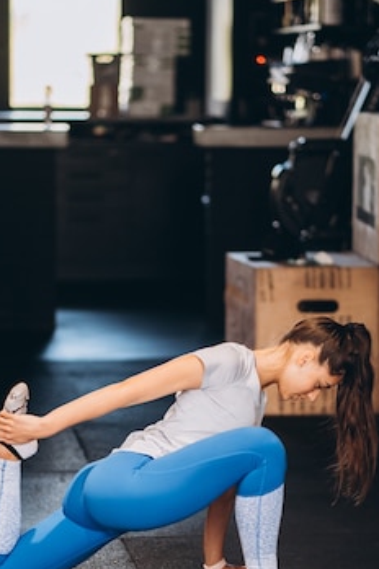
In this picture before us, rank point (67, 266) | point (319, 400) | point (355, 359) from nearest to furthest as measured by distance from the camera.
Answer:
point (355, 359), point (319, 400), point (67, 266)

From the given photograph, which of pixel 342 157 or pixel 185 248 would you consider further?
pixel 185 248

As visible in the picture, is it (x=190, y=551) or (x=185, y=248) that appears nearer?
(x=190, y=551)

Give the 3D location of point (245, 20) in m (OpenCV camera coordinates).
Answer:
(0.38, -1.80, 12.33)

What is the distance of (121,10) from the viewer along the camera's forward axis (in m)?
14.3

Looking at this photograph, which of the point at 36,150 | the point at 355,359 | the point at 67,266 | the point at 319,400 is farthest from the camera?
the point at 67,266

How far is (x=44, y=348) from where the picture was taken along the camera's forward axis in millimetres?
8621

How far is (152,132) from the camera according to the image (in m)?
11.8

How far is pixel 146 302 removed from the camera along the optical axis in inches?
415

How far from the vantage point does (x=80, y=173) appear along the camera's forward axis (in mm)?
11349

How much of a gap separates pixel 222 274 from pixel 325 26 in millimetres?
1398

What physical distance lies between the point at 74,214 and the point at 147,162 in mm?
566

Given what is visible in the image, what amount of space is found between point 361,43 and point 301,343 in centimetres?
567

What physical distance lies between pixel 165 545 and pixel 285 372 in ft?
3.31

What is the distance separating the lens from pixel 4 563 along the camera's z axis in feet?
13.8

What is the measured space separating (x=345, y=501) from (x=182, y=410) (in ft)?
4.70

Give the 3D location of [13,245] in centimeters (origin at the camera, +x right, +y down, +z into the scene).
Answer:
(-89, -20, 919)

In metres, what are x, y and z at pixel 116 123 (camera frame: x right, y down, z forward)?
(-0.47, -1.04, 11.64)

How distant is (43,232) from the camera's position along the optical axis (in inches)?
361

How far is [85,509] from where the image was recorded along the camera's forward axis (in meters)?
4.05

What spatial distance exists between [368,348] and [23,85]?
35.3ft

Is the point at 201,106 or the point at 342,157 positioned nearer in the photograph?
the point at 342,157

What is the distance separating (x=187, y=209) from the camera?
11.4m
